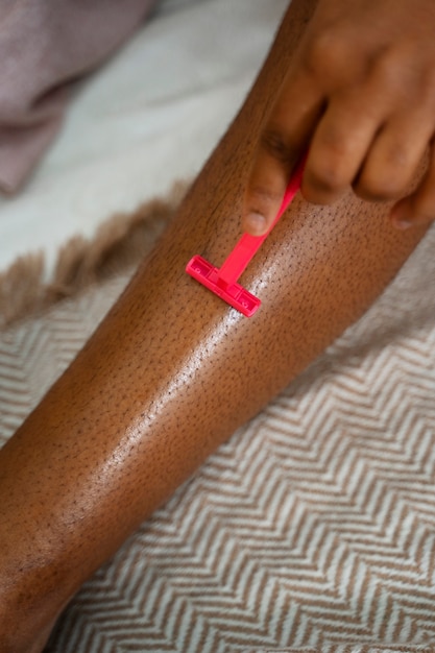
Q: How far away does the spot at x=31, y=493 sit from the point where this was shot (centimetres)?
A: Roughly 57.1 centimetres from the viewpoint.
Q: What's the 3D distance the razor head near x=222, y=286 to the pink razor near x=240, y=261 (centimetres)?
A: Around 2.2 centimetres, point to point.
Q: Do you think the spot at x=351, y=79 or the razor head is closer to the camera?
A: Looks like the spot at x=351, y=79.
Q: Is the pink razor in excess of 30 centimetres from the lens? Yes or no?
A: yes
